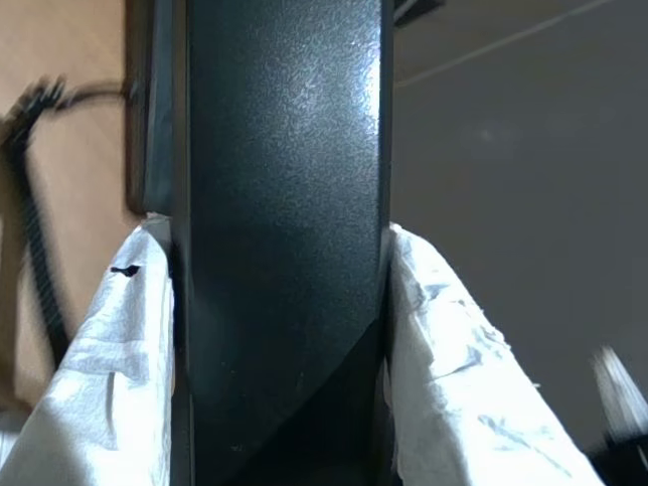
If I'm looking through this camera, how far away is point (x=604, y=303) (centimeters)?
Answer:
95.8
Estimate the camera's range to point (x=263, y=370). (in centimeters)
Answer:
11.9
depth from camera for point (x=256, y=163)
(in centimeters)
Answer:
11.7
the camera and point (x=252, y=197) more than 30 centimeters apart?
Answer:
no
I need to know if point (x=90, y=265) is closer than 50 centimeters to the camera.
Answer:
yes
